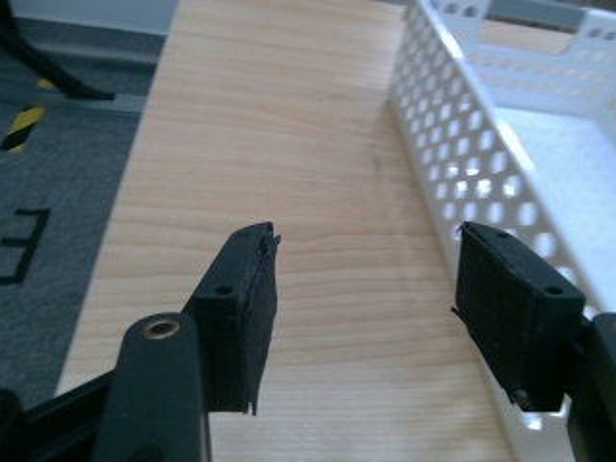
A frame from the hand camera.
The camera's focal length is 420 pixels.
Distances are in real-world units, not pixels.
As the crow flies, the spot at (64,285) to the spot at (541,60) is 84.0cm.
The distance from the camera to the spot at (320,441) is 16.0cm.
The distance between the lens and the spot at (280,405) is 16.7cm.
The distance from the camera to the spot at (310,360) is 18.1cm.
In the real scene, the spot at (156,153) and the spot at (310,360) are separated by 15.3cm, point to point.
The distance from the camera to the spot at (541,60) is 32.2cm.
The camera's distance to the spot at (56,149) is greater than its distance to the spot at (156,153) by 78.1cm.
